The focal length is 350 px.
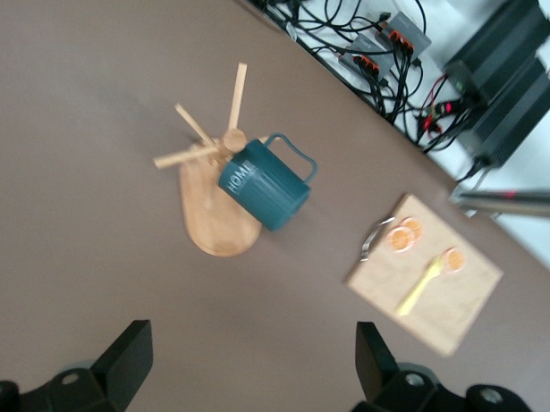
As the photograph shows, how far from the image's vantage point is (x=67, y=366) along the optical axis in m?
0.611

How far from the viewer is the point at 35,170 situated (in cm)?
57.6

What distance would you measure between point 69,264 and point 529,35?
3.392 ft

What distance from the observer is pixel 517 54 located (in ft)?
2.437

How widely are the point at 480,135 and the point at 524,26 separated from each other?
25.3 centimetres

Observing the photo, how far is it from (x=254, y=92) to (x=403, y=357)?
26.28 inches

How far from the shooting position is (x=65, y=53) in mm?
575

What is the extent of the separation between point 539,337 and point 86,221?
1.104 metres

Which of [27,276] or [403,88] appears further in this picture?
[403,88]

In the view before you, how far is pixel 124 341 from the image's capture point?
5.15 inches

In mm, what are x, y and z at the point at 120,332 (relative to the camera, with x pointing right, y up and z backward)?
(-283, -231, -628)

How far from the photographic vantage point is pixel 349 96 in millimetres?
708

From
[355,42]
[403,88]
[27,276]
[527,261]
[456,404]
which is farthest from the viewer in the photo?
[527,261]

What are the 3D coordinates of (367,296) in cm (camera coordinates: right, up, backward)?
(19.6, -19.2, -73.3)

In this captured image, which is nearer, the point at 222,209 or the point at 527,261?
the point at 222,209

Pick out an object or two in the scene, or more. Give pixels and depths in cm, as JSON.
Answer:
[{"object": "rack", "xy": [218, 221], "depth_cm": 64.7}, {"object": "cup", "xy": [264, 186], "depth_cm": 42.0}]

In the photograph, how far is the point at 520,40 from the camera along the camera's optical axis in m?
0.742

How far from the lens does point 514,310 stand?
861 mm
